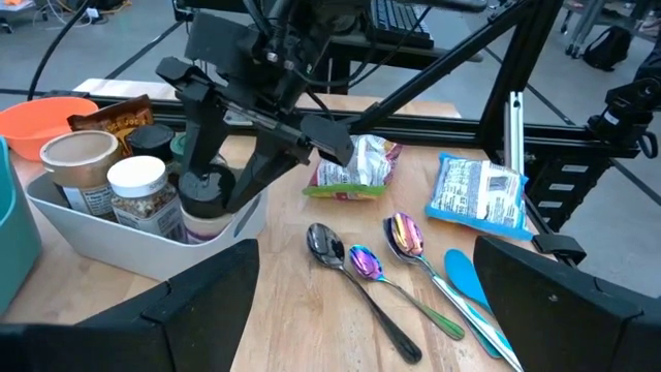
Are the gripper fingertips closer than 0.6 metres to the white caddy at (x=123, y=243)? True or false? True.
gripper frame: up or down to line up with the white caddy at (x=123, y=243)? Down.
